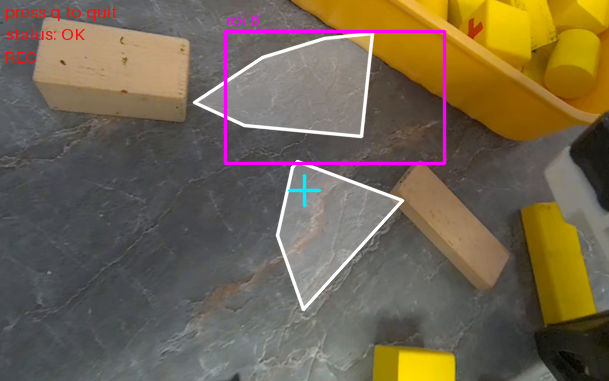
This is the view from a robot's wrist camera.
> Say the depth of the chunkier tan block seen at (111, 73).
Approx. 198 mm.
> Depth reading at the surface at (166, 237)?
Approx. 219 mm.
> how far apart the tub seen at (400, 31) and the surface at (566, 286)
Approx. 168 mm.
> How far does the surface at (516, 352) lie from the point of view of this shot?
Approx. 251 mm.
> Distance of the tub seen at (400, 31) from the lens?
Approx. 224 mm.
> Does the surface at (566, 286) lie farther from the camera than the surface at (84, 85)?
Yes.
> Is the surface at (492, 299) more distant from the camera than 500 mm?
No.
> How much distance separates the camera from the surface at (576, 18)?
Approx. 267 mm.
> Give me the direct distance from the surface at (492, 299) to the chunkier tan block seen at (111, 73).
Approx. 231 mm.
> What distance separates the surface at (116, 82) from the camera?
Approx. 198 mm.
